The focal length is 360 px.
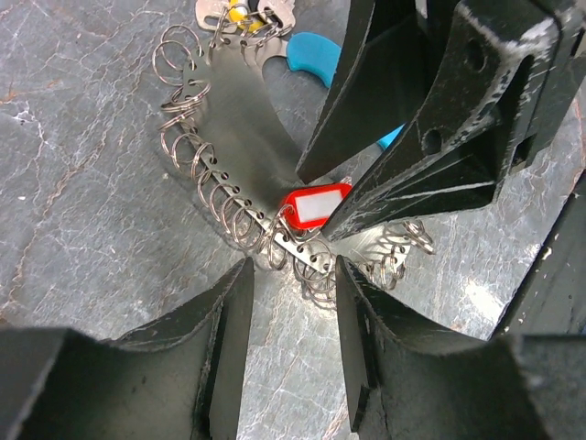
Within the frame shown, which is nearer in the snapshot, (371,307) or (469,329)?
(371,307)

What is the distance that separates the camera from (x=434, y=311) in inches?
8.98

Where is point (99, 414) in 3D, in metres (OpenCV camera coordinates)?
(-0.022, 0.022, 0.040)

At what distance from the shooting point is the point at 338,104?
0.160 meters

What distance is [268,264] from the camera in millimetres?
196

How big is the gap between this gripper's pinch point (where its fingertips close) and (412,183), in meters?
0.061

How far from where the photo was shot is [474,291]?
242 millimetres

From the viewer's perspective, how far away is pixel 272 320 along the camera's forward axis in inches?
7.55

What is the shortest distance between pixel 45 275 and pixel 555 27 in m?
0.201

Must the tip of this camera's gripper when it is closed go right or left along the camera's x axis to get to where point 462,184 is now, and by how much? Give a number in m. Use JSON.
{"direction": "right", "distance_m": 0.069}

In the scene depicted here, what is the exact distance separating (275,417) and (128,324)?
0.288 feet

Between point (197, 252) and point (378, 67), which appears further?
point (197, 252)

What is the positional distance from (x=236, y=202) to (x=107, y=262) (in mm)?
69

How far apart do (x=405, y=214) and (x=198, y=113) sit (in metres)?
0.122

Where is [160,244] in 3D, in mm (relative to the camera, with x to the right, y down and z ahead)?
(-69, 11, 179)

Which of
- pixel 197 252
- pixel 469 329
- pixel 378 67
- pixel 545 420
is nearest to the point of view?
pixel 545 420

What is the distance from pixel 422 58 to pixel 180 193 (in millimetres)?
132

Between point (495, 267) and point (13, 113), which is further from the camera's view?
point (495, 267)

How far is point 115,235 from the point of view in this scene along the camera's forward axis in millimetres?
172

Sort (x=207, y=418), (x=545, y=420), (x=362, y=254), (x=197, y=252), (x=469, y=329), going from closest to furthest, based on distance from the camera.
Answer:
1. (x=545, y=420)
2. (x=207, y=418)
3. (x=197, y=252)
4. (x=362, y=254)
5. (x=469, y=329)

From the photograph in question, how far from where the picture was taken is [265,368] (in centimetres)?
18.7

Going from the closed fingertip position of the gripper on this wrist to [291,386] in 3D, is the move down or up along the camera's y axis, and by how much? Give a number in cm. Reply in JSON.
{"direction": "down", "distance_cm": 6.9}

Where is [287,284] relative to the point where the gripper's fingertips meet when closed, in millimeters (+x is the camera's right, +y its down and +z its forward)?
(-4, 16, 49)

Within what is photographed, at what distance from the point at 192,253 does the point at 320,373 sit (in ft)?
0.311

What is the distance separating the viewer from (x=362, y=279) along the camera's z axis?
0.123 m

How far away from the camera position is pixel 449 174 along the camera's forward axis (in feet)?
0.488

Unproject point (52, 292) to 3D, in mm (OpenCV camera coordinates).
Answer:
(-111, 32, 160)
